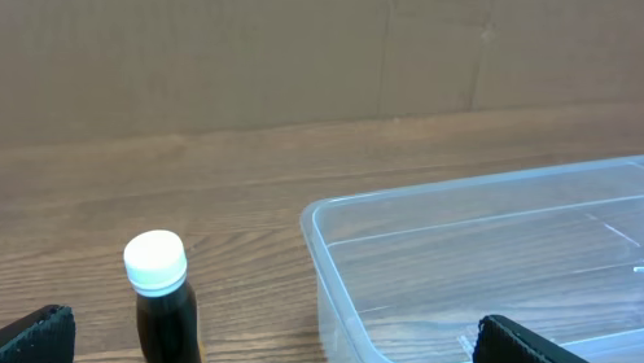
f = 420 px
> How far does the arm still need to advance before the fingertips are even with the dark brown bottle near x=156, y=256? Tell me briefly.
Around 3.9 inches forward.
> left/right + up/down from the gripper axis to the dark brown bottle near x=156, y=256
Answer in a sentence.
The gripper should go 2.3 inches left and 2.1 inches down.
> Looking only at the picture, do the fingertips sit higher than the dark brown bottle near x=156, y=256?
No.
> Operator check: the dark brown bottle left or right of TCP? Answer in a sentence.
The answer is left.
